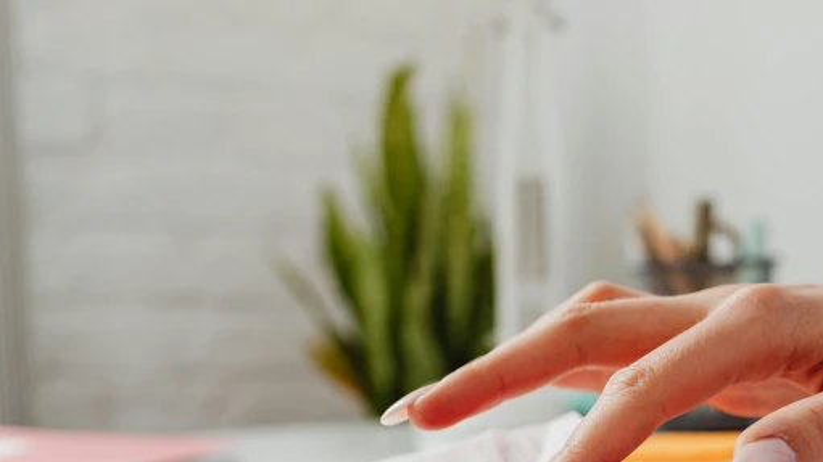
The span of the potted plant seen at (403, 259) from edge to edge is 173 millimeters.
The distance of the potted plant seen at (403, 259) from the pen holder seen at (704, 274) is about 391 millimeters.
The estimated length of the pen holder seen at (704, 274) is 85 millimeters.
